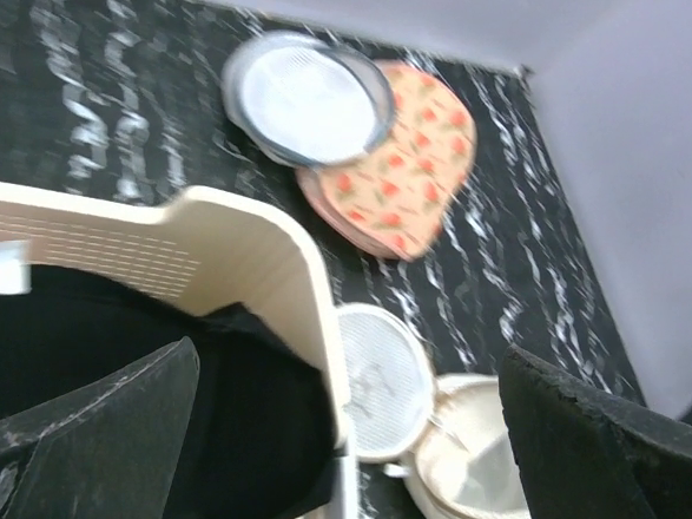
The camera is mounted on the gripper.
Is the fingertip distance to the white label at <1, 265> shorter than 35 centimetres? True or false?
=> True
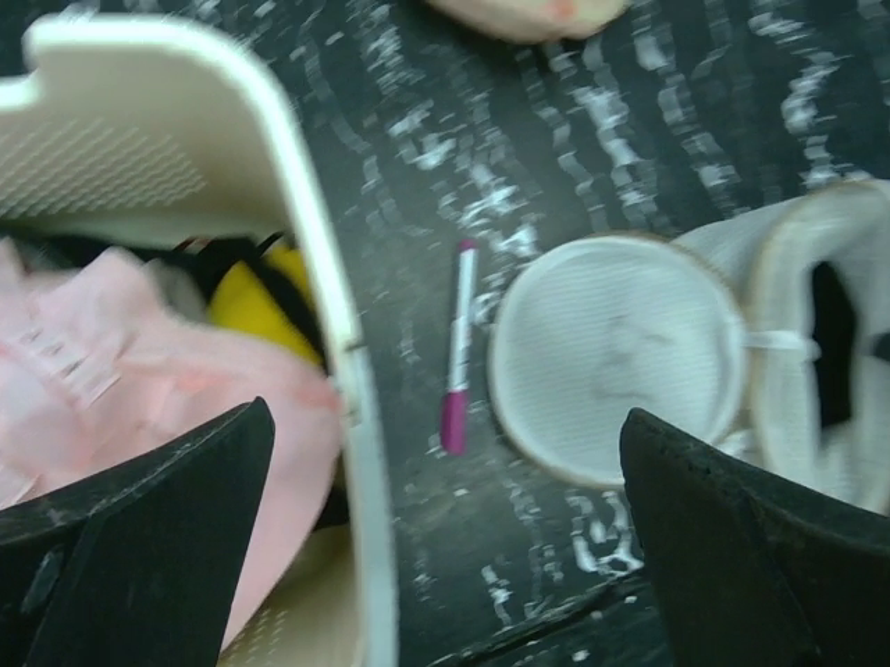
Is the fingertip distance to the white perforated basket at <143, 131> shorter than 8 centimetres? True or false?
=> False
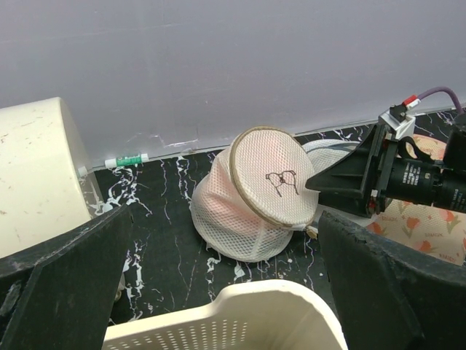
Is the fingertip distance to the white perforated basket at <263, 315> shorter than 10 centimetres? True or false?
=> False
